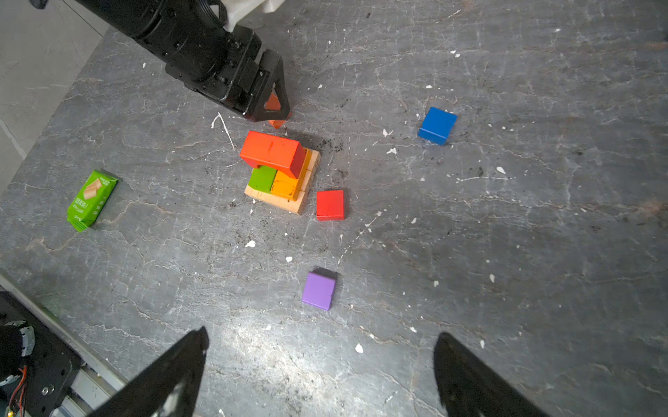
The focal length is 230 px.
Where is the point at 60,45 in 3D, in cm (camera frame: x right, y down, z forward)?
(-51.9, -31.1, 47.0)

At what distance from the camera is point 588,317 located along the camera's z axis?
0.202 m

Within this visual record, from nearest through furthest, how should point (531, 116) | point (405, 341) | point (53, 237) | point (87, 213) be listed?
1. point (405, 341)
2. point (531, 116)
3. point (87, 213)
4. point (53, 237)

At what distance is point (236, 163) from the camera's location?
317 mm

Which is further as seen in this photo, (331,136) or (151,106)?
(151,106)

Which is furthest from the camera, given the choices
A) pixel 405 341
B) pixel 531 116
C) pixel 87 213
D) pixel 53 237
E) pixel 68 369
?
pixel 53 237

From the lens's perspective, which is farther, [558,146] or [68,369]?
[68,369]

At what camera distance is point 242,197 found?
0.303 m

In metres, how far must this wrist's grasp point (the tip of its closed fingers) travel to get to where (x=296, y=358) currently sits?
0.177

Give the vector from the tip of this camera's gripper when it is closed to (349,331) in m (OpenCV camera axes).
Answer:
(0.031, 0.066, 0.144)

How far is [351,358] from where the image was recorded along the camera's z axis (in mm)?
232

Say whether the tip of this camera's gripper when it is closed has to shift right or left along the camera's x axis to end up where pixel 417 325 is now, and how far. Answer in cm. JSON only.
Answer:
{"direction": "right", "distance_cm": 9.6}

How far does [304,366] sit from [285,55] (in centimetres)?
38.2

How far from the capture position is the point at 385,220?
0.844 feet

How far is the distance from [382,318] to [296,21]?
1.331 feet

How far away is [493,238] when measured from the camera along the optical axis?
0.758ft

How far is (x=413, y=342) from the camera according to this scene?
22.4 centimetres

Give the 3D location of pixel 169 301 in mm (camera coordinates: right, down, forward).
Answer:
(-184, 106, 289)

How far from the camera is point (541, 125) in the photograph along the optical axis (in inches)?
9.75

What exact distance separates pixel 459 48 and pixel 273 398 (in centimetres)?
43.1

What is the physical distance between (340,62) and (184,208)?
28.3 cm

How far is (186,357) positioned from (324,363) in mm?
189

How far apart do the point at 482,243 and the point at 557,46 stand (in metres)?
0.233

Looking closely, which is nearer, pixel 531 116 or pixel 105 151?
pixel 531 116

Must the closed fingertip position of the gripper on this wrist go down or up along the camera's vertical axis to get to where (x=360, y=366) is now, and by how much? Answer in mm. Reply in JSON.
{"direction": "down", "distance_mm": 93}

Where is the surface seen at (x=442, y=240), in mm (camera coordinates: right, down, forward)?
(126, 30, 240)

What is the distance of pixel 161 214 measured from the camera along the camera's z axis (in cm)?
32.3
